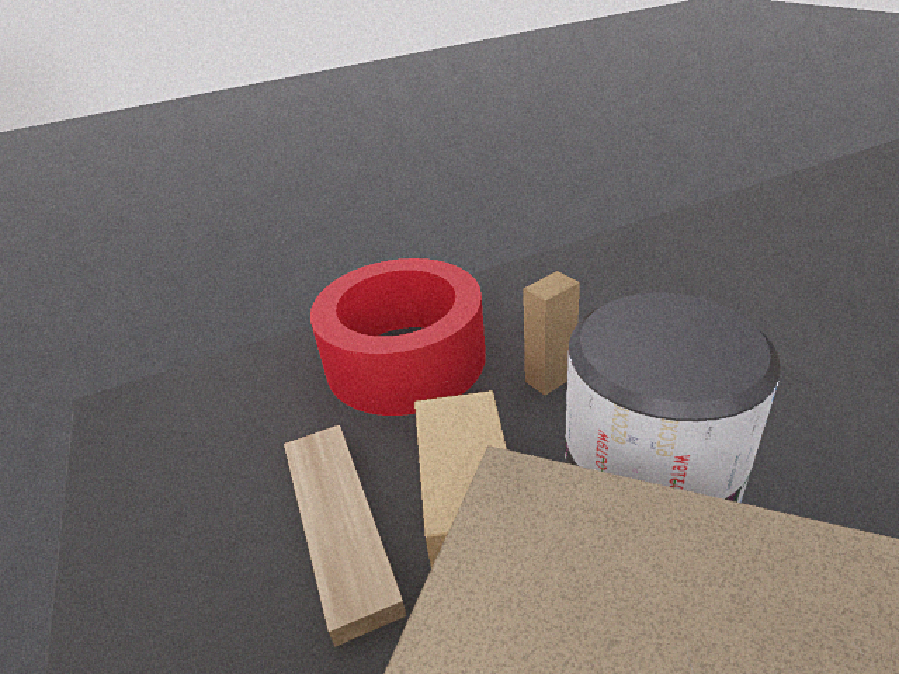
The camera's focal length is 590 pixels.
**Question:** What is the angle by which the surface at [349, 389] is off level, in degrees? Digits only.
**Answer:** 90

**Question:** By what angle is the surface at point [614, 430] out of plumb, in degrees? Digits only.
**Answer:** 0

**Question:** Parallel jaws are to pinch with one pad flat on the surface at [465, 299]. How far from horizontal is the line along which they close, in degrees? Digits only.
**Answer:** 90

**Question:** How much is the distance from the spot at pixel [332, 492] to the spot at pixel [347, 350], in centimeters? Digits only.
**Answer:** 8.0

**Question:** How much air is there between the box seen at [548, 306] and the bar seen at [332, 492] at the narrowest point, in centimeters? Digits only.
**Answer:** 11.7

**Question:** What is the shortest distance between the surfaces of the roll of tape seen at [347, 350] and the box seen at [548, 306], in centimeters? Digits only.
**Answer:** 3.0

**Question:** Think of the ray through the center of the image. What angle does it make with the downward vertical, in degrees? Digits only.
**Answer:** 54

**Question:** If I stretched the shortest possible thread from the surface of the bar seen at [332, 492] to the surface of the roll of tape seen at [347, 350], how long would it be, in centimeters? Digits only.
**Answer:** 2.5

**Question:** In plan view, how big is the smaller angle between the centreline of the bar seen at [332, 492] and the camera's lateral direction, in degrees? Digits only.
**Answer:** 68

